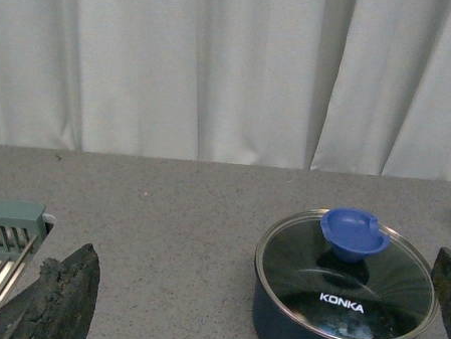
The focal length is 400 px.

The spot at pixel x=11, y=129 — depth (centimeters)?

70.0 centimeters

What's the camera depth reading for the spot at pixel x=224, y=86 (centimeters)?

64.7 centimeters

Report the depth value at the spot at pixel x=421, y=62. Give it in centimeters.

61.1 centimeters

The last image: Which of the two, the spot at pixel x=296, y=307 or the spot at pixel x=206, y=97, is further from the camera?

The spot at pixel x=206, y=97

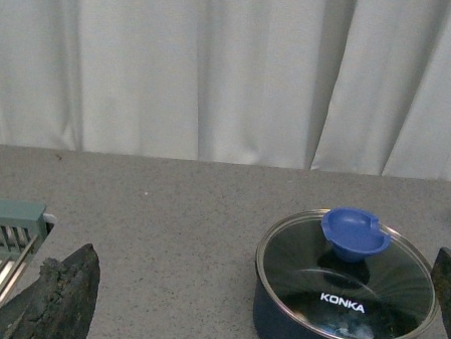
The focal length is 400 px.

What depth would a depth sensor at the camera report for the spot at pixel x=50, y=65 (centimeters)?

64.4 centimeters

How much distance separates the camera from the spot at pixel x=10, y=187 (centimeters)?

61.3 centimeters

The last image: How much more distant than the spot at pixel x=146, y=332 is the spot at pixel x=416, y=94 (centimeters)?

21.0 centimeters

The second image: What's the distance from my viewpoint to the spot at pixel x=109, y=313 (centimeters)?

42.1 centimeters

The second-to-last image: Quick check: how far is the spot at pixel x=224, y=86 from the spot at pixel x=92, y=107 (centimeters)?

22.3 centimeters

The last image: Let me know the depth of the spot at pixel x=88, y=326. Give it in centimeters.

9.1 centimeters

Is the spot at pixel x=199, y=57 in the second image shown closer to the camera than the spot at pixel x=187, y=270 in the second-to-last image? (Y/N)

N

